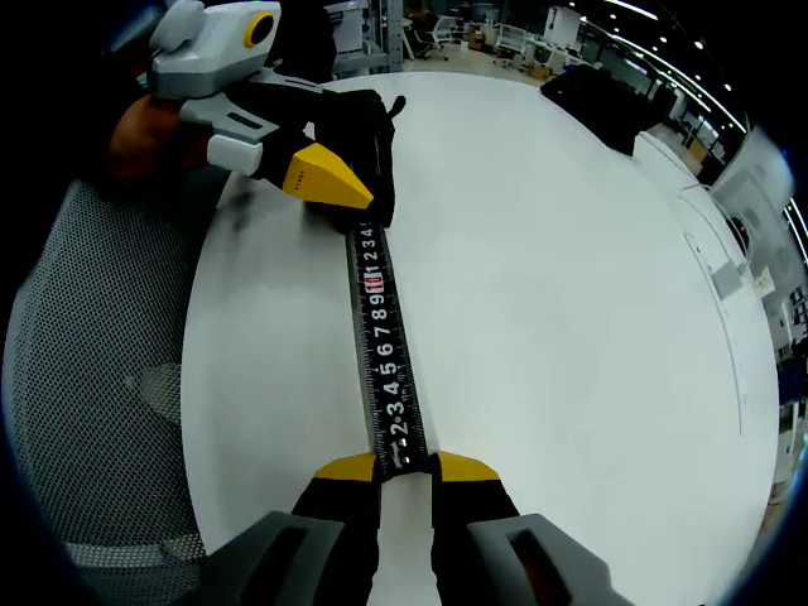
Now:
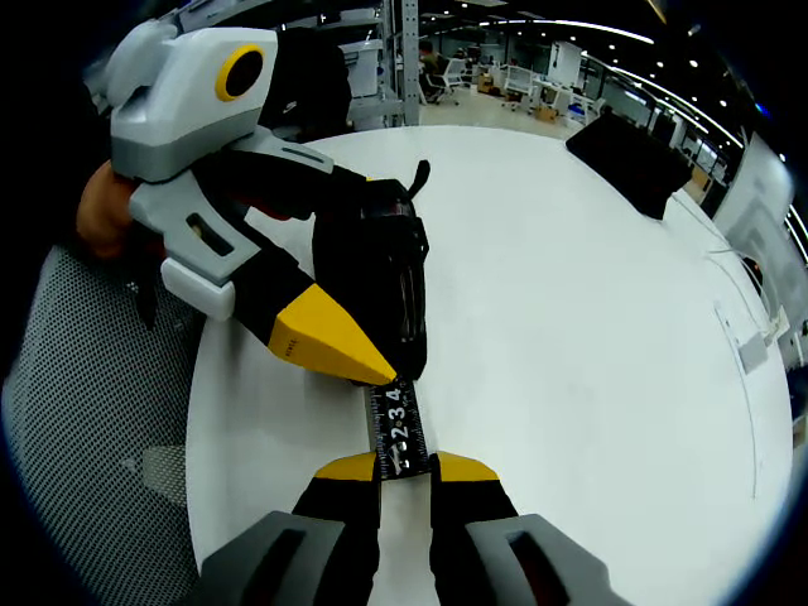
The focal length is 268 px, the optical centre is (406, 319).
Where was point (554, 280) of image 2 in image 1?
[510, 176]
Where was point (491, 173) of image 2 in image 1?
[462, 106]
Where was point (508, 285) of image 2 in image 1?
[467, 176]
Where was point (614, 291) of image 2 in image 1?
[568, 191]
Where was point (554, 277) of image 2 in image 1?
[510, 174]
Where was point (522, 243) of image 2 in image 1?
[482, 151]
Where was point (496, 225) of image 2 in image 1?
[461, 139]
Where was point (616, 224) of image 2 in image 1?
[580, 149]
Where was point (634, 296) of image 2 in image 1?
[590, 198]
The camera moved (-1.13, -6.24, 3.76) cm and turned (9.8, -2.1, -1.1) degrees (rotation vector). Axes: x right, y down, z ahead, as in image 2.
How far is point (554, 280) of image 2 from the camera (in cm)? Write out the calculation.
In image 1: (510, 176)
Lens distortion: too large to triangulate
Depth ≈ 18.6 cm
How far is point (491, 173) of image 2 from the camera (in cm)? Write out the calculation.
In image 1: (462, 106)
Lens distortion: too large to triangulate
Depth ≈ 27.7 cm
